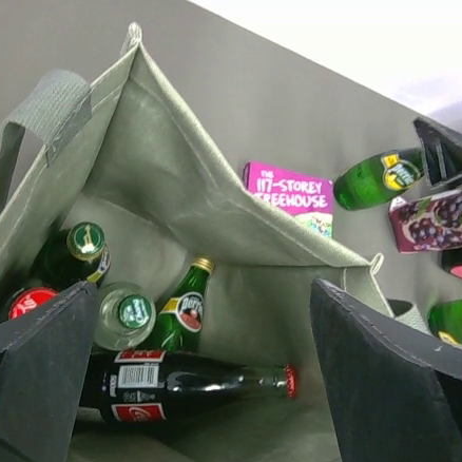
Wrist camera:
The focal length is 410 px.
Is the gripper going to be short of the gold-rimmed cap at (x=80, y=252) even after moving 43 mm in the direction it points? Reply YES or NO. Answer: YES
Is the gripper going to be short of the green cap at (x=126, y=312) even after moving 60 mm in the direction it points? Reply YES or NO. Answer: YES
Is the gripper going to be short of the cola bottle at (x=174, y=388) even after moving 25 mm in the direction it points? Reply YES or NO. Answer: YES
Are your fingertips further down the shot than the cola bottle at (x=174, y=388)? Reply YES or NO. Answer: NO
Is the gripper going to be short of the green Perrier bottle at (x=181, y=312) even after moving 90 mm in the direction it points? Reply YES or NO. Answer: YES
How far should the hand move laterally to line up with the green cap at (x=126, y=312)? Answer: left 6.0 cm
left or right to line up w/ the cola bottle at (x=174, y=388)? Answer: left
